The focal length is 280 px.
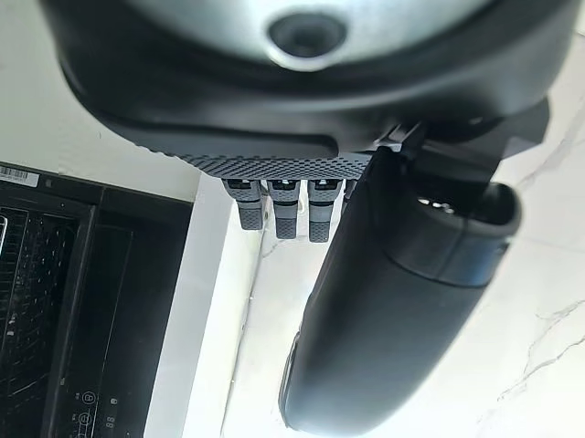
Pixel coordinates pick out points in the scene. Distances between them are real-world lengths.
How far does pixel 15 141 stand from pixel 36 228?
93 millimetres

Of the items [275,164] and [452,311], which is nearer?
[452,311]

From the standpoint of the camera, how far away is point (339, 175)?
0.384 ft

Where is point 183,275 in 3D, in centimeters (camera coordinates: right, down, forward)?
(-12.6, 4.7, 28.6)

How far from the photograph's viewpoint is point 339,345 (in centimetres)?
7.3

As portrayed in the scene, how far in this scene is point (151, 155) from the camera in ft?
0.948

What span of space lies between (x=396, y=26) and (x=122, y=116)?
0.054 m

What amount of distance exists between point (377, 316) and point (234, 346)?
56.1 cm

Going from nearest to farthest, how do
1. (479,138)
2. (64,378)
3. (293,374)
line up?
(479,138)
(293,374)
(64,378)

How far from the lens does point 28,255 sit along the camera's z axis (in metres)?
0.276

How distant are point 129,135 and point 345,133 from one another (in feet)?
0.160

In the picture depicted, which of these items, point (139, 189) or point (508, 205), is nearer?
point (508, 205)

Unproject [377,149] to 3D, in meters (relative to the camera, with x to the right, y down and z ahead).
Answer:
(0.017, -0.019, 0.067)

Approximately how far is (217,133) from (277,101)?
17mm

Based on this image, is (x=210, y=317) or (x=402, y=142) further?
(x=210, y=317)

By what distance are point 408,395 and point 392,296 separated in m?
0.039

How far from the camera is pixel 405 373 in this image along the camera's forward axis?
0.073m

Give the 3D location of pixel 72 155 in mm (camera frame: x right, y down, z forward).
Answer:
(-239, -76, 284)

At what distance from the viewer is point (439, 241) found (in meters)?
0.052

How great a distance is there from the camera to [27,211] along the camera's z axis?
276 mm

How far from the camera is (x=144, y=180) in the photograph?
0.945 feet

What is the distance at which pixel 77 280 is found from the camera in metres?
0.279

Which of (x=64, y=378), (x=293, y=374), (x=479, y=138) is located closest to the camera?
(x=479, y=138)
